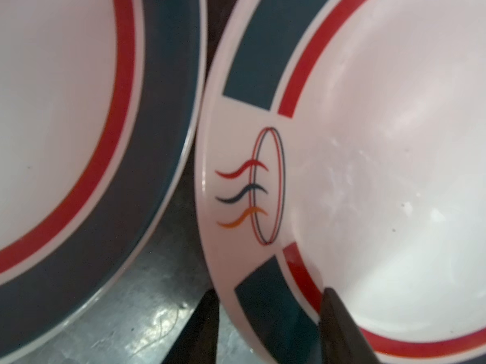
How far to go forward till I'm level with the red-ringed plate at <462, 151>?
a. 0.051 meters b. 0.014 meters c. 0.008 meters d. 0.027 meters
d
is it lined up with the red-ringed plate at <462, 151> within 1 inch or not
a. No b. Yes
a
